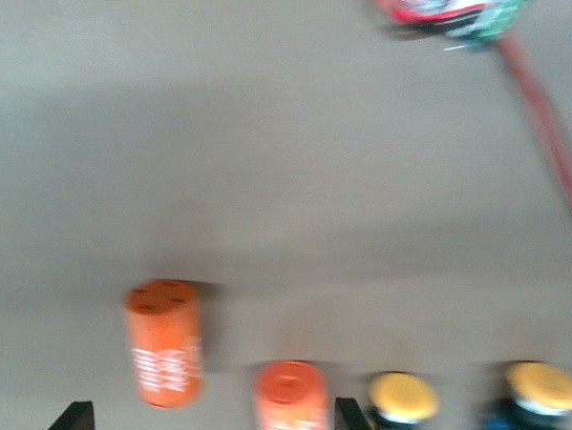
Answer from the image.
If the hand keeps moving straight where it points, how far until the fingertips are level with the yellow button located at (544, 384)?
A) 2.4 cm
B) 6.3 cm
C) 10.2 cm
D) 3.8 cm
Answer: C
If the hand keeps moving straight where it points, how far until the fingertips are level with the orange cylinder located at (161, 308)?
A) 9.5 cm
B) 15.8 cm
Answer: A
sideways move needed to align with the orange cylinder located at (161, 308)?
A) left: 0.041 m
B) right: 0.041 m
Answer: A
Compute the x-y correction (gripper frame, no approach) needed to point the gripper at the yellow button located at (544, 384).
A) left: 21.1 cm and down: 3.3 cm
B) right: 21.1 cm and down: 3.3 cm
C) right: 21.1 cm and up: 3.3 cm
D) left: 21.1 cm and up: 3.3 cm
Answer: B
